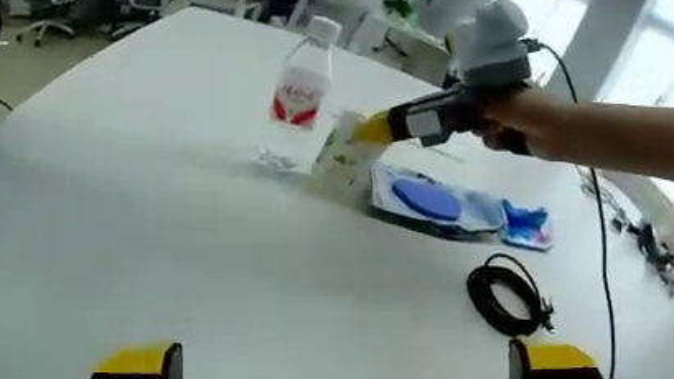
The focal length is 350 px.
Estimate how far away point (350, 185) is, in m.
0.395
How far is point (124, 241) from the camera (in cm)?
24.2
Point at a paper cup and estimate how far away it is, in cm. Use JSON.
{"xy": [343, 163], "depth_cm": 37.4}
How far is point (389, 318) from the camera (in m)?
0.288
